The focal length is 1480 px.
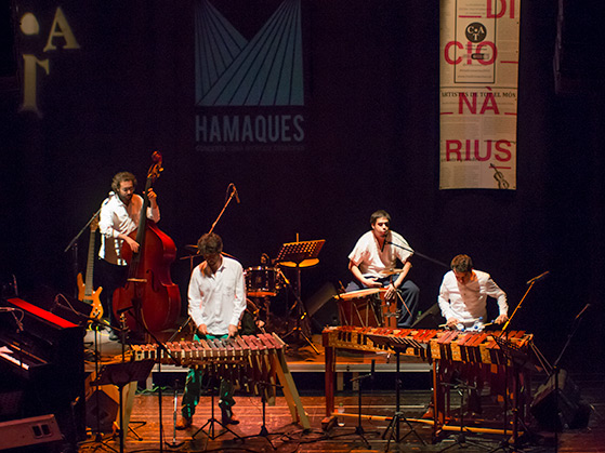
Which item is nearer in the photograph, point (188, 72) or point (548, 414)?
point (548, 414)

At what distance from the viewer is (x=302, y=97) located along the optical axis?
17063 millimetres

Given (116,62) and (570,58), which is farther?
(116,62)

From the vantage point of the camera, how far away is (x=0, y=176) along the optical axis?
55.4 feet

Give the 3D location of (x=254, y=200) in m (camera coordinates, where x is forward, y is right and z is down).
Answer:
(17.36, -0.56, -0.30)

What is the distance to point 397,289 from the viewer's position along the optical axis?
618 inches

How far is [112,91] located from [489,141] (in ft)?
14.3

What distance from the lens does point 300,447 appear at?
1175 cm

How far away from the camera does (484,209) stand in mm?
16945

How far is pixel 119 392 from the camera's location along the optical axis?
452 inches

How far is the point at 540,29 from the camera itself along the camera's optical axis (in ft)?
54.5

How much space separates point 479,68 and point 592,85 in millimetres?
2896

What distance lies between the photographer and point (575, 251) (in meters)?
17.0

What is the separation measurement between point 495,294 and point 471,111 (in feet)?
11.0

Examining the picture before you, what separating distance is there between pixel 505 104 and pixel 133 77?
4241 mm

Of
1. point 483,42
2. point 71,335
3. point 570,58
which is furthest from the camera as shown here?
point 483,42

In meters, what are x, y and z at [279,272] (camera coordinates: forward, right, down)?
(15.60, -0.24, 0.49)

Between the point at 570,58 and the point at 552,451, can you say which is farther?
the point at 570,58

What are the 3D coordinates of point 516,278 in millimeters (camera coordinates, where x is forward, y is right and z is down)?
(16975, 2452, 594)

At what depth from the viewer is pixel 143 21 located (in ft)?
55.1

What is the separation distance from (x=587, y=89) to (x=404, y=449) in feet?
13.9

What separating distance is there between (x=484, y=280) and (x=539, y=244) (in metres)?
3.31

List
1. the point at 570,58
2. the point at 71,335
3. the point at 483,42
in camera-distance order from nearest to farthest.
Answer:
the point at 71,335 → the point at 570,58 → the point at 483,42
